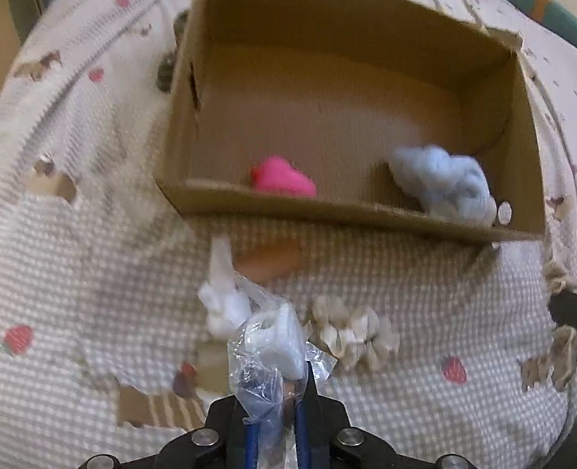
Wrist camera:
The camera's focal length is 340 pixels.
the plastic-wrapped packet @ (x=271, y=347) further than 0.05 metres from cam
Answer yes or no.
yes
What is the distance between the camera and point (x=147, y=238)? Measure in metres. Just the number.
0.221
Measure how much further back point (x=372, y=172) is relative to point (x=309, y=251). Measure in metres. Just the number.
0.051
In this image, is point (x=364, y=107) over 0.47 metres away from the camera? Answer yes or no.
no
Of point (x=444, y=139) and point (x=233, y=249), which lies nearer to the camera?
point (x=233, y=249)
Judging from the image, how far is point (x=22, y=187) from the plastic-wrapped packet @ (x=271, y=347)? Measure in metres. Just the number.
0.282
